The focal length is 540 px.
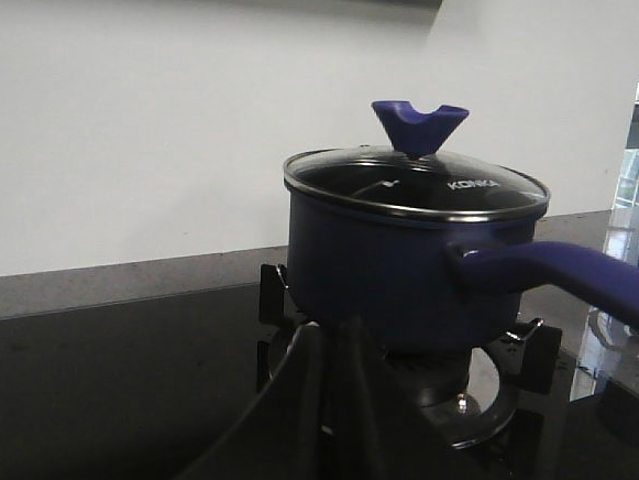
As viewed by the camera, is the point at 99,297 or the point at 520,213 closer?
the point at 520,213

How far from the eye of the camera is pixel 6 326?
43.7 cm

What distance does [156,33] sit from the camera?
19.51 inches

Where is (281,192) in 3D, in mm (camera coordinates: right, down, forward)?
(-43, -54, 607)

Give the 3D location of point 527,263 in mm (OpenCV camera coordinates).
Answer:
(96, 11, 249)

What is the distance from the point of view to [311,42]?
55.9 cm

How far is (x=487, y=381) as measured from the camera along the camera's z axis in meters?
0.371

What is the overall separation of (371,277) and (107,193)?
33.2 cm

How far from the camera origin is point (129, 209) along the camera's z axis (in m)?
0.543

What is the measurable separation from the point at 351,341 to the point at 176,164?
0.477 meters

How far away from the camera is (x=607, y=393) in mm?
397

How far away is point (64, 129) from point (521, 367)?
42.8 centimetres

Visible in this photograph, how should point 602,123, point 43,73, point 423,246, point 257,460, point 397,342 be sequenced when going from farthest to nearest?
point 602,123
point 43,73
point 397,342
point 423,246
point 257,460

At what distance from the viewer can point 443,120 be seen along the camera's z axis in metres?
0.322

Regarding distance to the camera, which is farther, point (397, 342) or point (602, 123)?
point (602, 123)

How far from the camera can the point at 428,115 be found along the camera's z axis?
0.324 m

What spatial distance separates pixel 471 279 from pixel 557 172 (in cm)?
58.0
